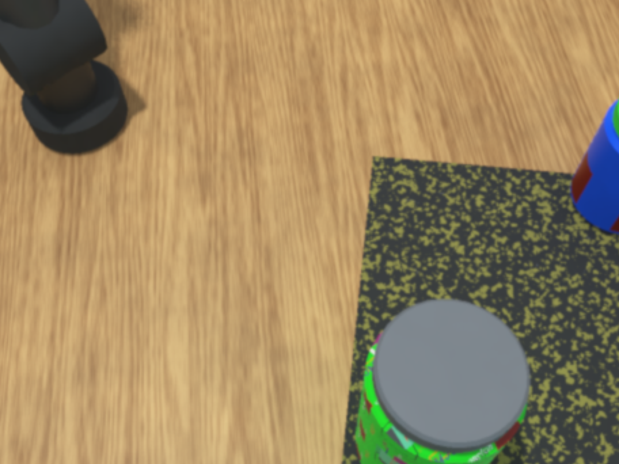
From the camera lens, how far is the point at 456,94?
2.084 feet

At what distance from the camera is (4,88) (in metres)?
0.649

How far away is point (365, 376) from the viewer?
0.371 m

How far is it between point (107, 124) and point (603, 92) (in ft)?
1.423

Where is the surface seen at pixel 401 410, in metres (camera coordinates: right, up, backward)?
(0.044, -0.087, -0.342)

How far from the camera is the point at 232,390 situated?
0.500 meters

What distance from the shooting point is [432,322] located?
1.199 ft

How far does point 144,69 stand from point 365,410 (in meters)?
0.414

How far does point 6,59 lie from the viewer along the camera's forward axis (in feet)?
1.729

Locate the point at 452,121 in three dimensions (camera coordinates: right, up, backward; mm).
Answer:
(125, 96, -619)

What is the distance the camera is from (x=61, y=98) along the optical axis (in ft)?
1.872

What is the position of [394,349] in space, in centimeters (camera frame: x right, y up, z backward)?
(4.3, -6.0, -35.8)

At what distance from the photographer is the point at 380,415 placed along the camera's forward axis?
35.9 cm

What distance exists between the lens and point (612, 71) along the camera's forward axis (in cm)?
64.5
